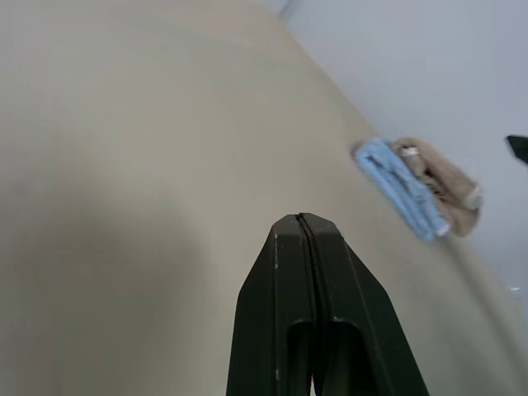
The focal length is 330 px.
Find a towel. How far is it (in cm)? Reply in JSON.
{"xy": [409, 195], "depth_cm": 47.6}
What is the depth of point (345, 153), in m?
0.475
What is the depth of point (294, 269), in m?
0.067
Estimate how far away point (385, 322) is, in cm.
6.0
